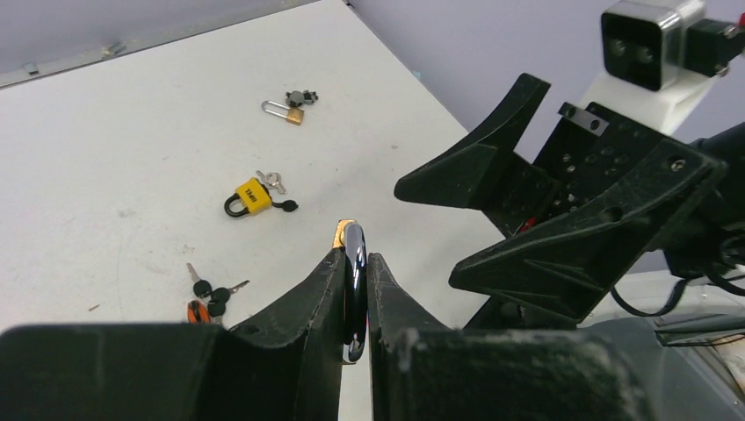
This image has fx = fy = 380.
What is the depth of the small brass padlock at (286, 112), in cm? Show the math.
Real size ≈ 7.4 cm
Edges: (262, 105), (302, 118)
Size in pixels = √((302 - 262)² + (118 - 105)²) = 42 px
Distance from the camera = focal length × real size / size in pixels = 380 × 7.4 / 42 = 67.0 cm
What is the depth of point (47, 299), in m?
0.45
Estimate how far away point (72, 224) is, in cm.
49.3
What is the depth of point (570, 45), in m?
0.64
